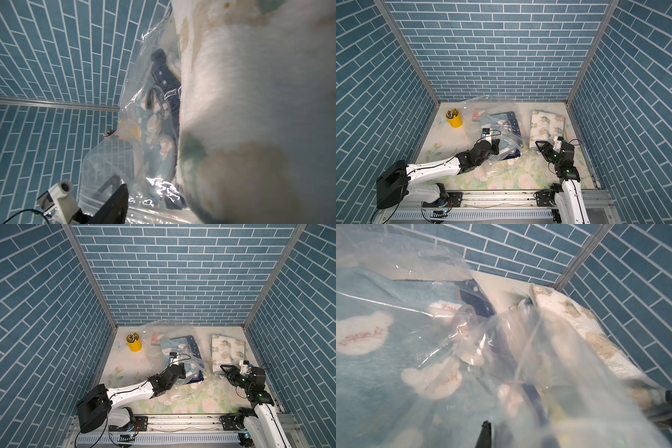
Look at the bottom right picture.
Would you say the light-blue blanket at (368, 372) is left or right of the gripper? Tell me briefly.
Relative to the gripper, the light-blue blanket at (368, 372) is on the left.
Would a 0.08 m advance of the TCP along its approach vector fall short of the light-blue blanket at (368, 372)?
No.
